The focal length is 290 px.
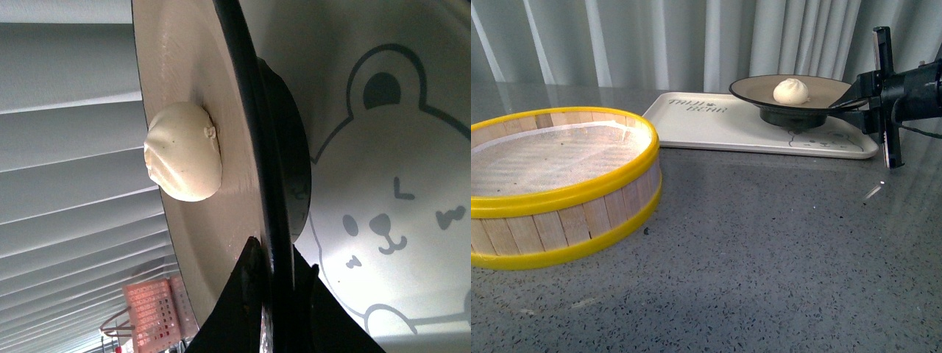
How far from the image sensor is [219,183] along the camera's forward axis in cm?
16.4

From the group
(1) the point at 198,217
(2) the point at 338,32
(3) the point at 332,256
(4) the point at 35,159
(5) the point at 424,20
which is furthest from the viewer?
(4) the point at 35,159

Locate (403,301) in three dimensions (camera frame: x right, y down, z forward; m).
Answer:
(0.065, 0.047, 0.112)

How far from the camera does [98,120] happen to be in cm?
41.9

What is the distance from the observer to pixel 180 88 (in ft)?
0.636

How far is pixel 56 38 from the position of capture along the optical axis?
1.011 ft

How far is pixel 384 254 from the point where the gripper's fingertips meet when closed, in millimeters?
55

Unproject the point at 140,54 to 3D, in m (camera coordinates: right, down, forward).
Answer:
(-0.071, -0.094, 0.217)

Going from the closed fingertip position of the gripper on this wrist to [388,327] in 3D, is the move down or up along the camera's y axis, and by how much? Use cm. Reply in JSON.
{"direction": "down", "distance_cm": 3.9}

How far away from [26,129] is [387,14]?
1.434 ft

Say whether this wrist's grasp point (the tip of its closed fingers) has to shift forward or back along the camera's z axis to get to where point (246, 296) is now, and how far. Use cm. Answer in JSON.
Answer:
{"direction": "back", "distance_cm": 3.1}

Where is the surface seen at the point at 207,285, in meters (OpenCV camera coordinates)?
(-0.020, 0.073, 0.204)

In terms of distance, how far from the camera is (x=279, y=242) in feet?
0.220

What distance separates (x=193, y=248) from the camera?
232 millimetres

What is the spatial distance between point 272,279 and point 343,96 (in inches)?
3.35

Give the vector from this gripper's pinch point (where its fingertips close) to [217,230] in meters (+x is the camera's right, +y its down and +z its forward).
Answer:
(-0.020, 0.010, 0.090)

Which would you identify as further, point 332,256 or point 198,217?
point 198,217

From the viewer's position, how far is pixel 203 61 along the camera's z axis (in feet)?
0.490

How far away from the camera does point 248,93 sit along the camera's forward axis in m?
0.061

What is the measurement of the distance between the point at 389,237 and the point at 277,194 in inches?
2.90

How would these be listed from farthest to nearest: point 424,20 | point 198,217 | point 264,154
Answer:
point 198,217 > point 424,20 > point 264,154

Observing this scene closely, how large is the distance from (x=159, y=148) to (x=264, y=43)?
8.5cm

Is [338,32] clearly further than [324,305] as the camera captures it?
Yes

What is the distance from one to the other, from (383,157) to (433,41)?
1.59 inches

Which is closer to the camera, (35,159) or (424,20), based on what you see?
(424,20)

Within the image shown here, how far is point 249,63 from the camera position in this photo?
0.198 feet

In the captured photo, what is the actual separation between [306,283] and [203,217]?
14.4 centimetres
